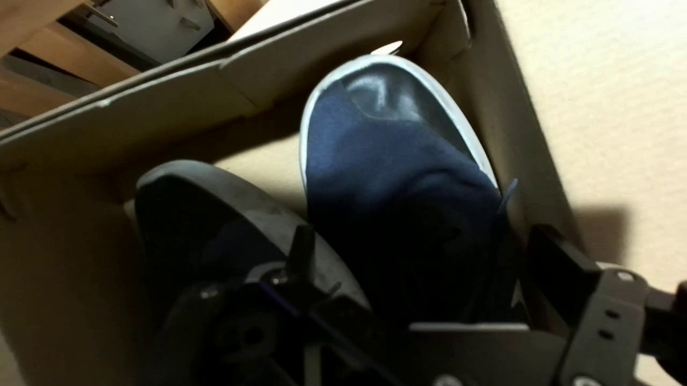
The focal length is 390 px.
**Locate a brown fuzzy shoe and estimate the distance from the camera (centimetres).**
no brown fuzzy shoe in view

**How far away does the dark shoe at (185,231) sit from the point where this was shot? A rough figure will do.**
approx. 21 centimetres

